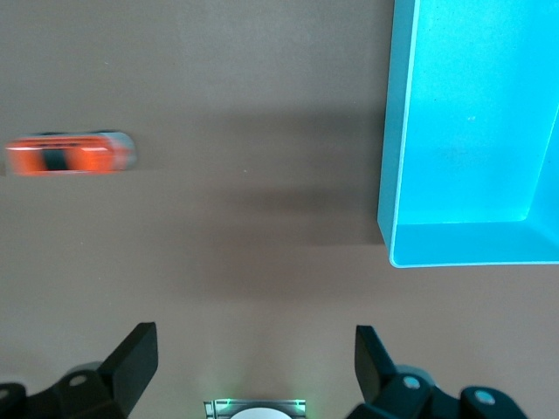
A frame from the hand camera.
[INFO] the blue box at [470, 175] left-right offset from the fingertips: right 10.9 inches
[INFO] the blue box along-axis offset from the gripper tips: 12.3 inches
[INFO] the blue box vertical displacement from end effector boresight, wrist camera: up 2.9 inches
